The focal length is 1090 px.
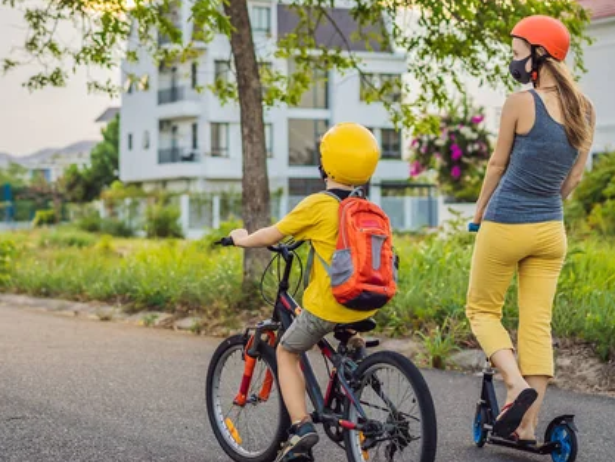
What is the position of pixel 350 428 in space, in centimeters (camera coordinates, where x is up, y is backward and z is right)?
(-85, -471, 18)

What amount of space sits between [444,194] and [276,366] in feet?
78.0

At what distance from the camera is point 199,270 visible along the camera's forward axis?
13623 millimetres

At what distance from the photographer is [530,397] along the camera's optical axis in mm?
5071

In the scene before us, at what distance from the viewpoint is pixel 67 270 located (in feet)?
54.6

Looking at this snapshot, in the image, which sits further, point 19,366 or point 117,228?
point 117,228

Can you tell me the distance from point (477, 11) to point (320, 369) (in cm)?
569

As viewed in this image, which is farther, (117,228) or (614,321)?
(117,228)

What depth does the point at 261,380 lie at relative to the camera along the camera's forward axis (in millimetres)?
5394

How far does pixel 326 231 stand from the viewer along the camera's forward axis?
189 inches

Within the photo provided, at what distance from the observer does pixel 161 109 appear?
56033mm

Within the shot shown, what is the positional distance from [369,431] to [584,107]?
75.9 inches

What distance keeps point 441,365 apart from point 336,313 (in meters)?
4.14

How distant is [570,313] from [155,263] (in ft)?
24.2

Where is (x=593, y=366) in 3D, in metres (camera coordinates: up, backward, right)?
(-0.99, -7.90, 2.08)

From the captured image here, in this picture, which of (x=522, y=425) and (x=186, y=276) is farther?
(x=186, y=276)

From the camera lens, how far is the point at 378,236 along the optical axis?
4.64 m

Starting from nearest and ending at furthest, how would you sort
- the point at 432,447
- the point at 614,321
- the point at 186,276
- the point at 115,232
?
the point at 432,447 < the point at 614,321 < the point at 186,276 < the point at 115,232

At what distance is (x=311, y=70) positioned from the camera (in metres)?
14.7

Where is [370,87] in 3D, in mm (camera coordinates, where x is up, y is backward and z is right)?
(1893, -14453, 839)

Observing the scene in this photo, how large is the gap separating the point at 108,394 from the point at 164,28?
213 inches

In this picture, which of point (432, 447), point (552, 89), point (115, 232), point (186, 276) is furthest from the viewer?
point (115, 232)

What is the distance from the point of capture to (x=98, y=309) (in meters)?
14.1
